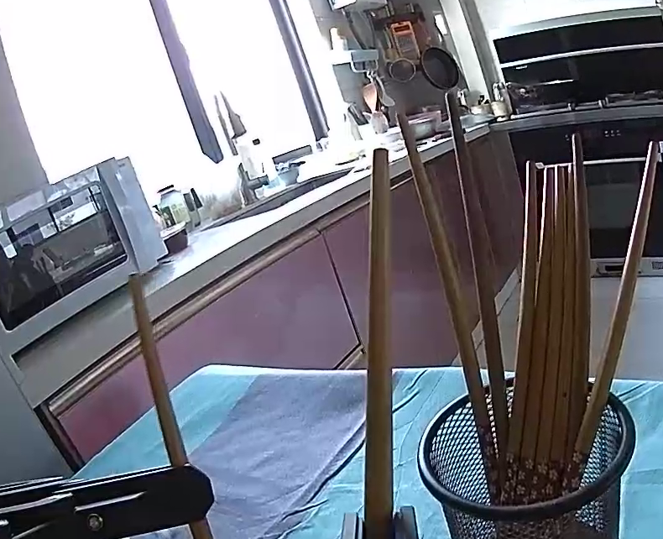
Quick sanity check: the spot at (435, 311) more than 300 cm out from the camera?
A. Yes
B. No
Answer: B
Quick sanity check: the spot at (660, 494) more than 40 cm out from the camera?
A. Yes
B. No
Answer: B
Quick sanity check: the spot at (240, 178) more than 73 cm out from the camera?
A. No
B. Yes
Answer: B
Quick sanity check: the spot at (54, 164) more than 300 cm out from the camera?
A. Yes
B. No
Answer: B
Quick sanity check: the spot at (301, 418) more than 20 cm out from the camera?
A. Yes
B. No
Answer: A
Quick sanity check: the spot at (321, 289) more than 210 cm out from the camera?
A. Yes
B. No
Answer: B
